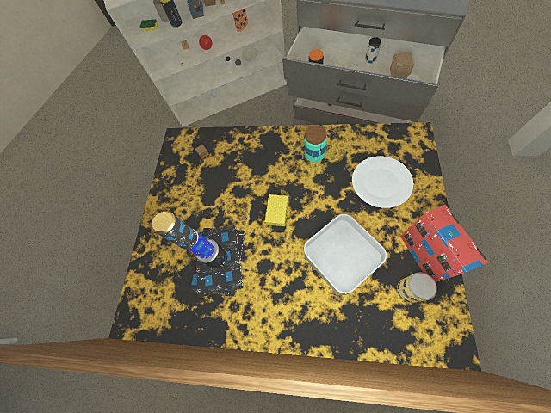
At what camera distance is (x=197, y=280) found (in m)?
0.892

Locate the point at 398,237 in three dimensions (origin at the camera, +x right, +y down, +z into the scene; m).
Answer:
(0.411, 0.102, 0.899)

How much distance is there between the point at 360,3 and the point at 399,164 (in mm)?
868

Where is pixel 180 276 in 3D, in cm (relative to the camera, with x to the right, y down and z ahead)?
(-33.0, 24.3, 92.9)

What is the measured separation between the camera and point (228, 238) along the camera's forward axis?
93.9cm

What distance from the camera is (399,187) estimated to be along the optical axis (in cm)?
96.4

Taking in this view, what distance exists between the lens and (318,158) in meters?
1.025

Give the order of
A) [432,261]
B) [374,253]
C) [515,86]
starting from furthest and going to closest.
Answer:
1. [515,86]
2. [374,253]
3. [432,261]

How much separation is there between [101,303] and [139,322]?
91.5cm

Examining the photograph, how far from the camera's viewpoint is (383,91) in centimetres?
135.0

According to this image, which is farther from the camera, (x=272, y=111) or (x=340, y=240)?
(x=272, y=111)

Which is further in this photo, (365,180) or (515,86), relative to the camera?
(515,86)

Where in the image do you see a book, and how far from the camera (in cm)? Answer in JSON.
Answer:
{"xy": [227, 272], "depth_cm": 89.2}

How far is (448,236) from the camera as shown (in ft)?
2.218

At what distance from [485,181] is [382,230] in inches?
45.30

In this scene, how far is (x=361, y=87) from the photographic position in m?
1.345

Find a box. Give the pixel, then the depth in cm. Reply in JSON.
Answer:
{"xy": [442, 245], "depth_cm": 69.1}

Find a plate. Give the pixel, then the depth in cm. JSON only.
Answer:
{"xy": [382, 181], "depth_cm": 98.0}

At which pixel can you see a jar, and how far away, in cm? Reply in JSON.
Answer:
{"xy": [315, 143], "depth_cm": 94.0}

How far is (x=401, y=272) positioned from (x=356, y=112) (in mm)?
1375

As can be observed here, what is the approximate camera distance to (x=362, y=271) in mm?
865
